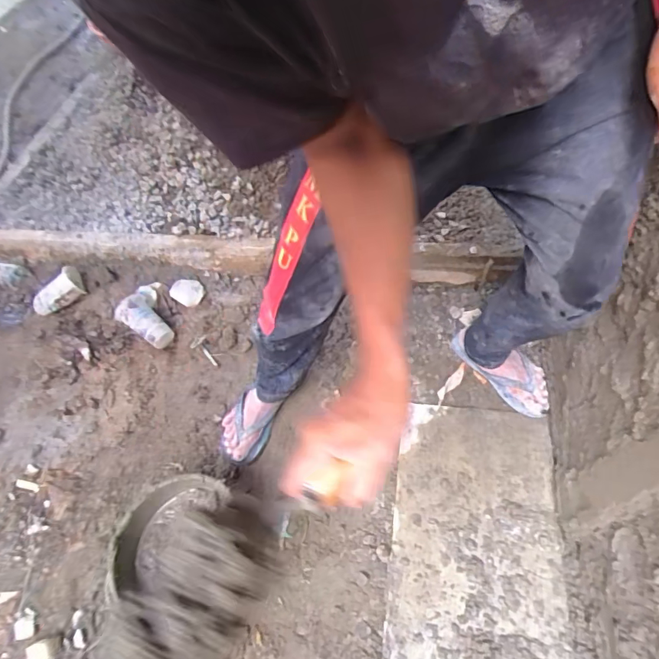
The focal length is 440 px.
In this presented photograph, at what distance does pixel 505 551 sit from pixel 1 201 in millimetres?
1851

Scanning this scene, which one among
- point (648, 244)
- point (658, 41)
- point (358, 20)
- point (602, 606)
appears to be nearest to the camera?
point (358, 20)

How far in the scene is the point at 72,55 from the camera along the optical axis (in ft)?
7.35

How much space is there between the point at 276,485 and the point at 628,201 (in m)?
0.87

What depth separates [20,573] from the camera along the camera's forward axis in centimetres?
93.5

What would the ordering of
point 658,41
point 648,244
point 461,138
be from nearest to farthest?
point 658,41
point 461,138
point 648,244

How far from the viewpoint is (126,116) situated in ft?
5.31

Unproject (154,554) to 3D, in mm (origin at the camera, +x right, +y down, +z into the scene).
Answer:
(-335, 430, 838)

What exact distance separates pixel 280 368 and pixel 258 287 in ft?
1.40

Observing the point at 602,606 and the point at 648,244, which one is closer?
the point at 648,244

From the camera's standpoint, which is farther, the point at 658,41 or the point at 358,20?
the point at 658,41

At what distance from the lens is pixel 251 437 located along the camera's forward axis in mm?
1047

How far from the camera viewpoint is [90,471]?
3.504 ft

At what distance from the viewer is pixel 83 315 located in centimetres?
130.4

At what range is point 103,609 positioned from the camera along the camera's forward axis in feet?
2.85

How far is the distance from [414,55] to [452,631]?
0.94m

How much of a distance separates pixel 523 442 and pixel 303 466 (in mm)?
785

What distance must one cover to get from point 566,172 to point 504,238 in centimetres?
70.9

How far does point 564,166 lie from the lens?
53.6 cm

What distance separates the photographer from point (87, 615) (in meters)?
0.87

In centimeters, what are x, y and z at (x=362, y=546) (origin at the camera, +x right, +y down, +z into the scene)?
(7.0, 46.1, 92.9)

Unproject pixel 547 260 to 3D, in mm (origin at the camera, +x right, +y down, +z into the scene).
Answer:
(308, -97, 617)

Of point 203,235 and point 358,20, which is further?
point 203,235
